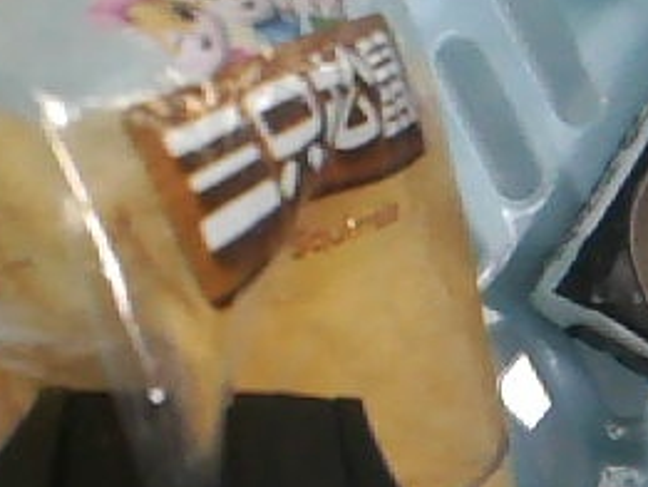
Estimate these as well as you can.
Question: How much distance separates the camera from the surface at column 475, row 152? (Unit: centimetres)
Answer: 27.5

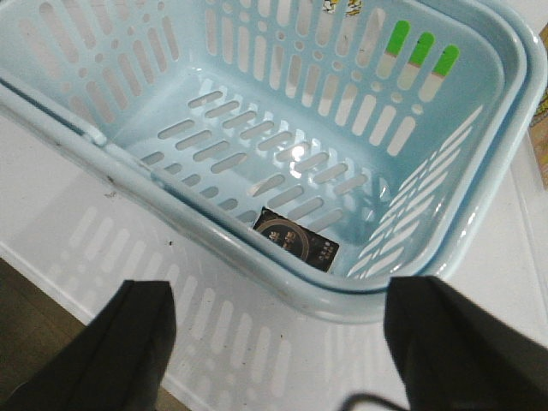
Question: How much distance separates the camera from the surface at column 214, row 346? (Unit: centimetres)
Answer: 34.6

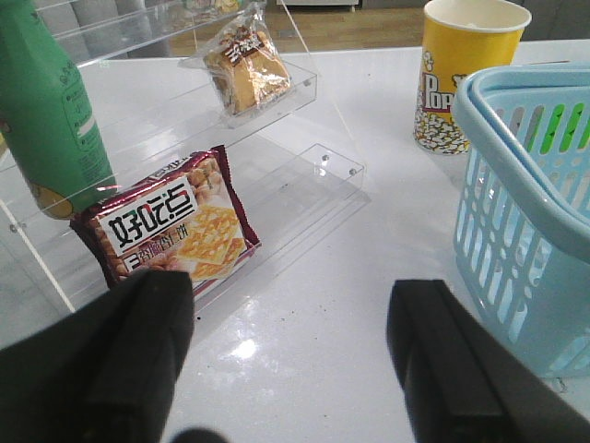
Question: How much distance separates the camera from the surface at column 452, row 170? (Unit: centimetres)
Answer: 58.1

